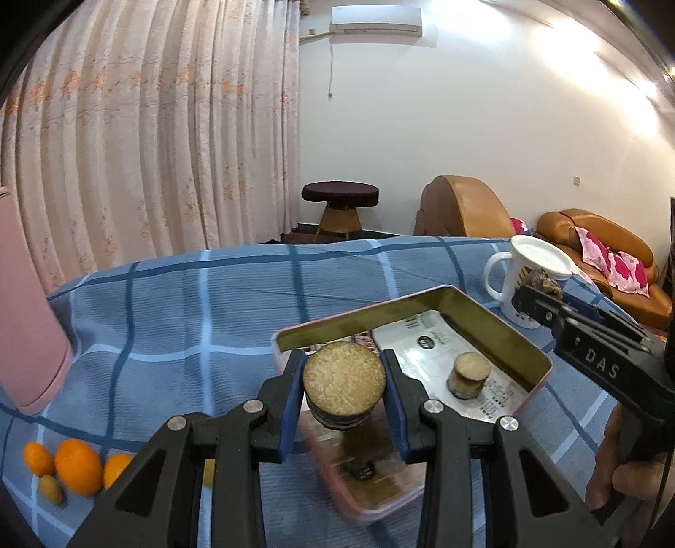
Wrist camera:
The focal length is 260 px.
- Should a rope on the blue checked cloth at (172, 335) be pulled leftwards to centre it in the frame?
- no
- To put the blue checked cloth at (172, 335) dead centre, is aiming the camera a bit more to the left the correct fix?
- yes
